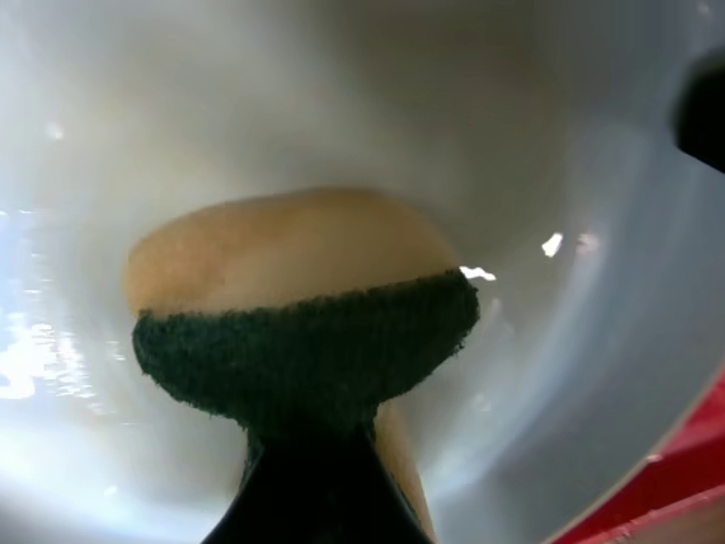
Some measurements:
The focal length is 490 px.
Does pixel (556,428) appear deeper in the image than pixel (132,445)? yep
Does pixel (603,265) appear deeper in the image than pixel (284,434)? yep
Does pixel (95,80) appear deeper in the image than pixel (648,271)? nope
